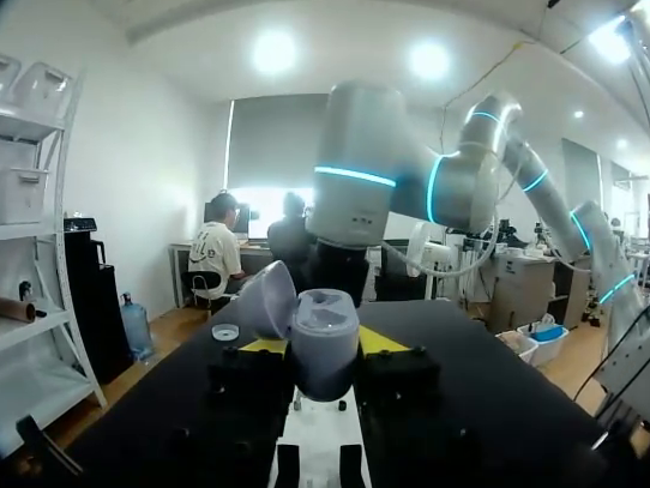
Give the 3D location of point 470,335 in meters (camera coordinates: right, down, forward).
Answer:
(0.330, 0.210, 0.478)

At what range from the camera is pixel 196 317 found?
2158 mm

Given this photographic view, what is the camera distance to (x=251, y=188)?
2.86 meters

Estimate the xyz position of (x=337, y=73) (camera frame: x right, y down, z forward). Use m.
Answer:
(0.137, -1.790, 2.224)

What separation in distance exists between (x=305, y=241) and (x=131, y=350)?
1526mm

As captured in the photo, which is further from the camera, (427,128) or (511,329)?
(427,128)

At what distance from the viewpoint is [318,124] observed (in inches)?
108.03

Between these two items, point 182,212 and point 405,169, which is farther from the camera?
point 182,212

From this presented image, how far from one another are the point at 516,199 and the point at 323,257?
3359 millimetres

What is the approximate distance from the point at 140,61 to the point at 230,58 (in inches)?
35.36

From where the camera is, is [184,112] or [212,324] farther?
[184,112]

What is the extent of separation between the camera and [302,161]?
2.79 m

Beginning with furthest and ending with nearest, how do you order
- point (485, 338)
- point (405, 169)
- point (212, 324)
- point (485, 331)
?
point (212, 324) → point (485, 331) → point (485, 338) → point (405, 169)

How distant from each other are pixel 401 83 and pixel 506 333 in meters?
2.62

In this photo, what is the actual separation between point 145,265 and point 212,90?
212.0 cm

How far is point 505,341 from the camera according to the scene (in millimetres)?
1102

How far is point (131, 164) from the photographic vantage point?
1.60 metres

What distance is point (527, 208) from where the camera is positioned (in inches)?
97.73

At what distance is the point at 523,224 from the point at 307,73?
10.437ft

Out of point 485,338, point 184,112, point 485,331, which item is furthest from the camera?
point 184,112

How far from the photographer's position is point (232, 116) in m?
2.81

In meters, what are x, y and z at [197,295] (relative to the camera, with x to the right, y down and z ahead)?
(-0.948, 0.393, 1.686)

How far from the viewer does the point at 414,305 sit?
0.71m
